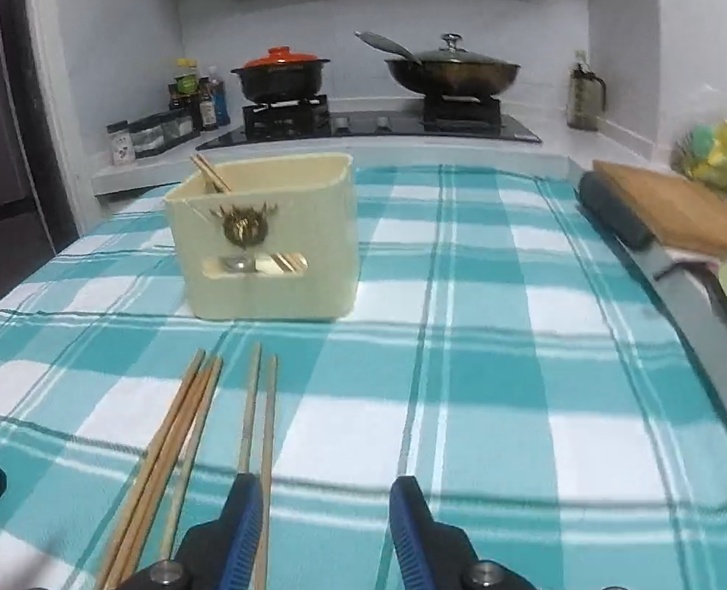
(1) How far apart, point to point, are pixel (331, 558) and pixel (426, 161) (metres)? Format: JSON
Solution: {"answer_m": 0.727}
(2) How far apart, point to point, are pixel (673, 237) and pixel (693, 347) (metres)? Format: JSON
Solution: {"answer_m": 0.124}
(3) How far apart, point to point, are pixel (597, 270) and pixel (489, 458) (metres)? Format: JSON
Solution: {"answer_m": 0.322}
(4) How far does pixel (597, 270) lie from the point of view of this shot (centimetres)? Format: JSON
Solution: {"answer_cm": 47.8}
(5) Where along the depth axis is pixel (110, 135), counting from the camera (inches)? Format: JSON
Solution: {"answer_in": 35.7}
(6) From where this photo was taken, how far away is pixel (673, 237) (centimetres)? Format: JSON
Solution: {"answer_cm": 38.4}
